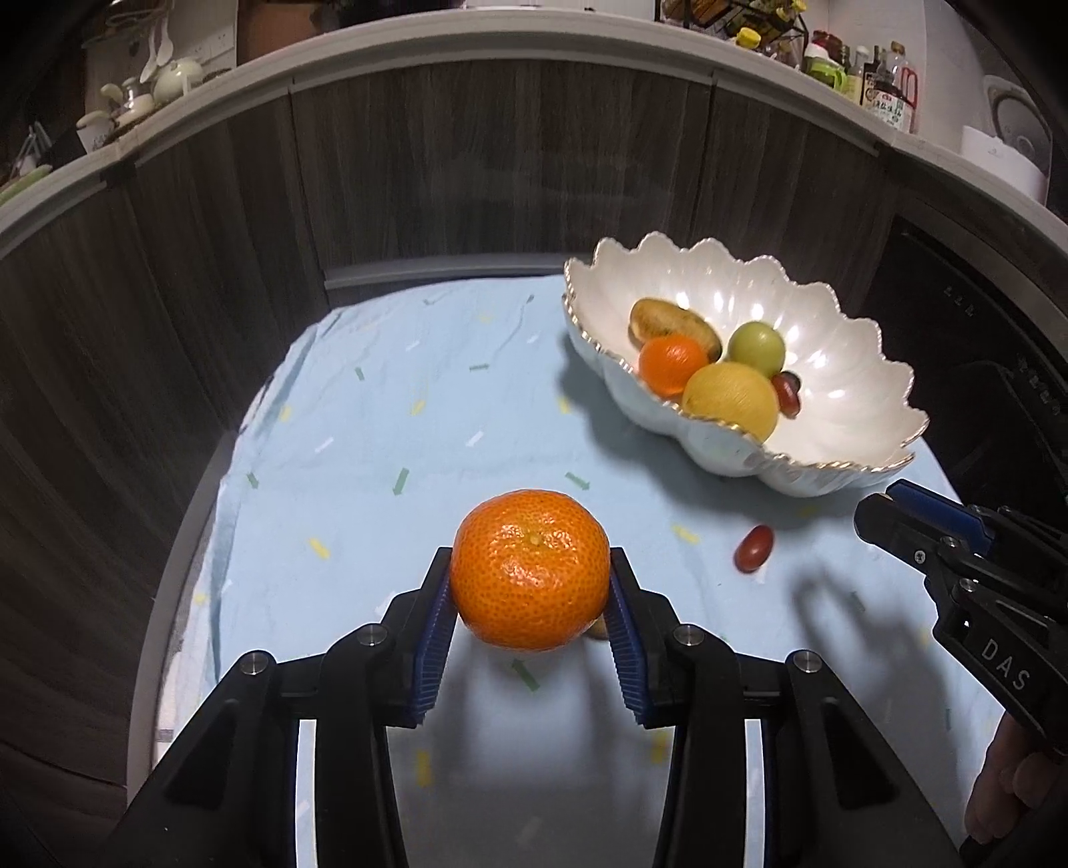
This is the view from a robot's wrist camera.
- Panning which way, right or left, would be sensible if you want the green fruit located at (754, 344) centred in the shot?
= right
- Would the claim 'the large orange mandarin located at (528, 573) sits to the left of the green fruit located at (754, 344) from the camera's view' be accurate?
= yes
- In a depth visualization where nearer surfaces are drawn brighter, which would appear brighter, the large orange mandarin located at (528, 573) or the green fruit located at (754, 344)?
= the large orange mandarin
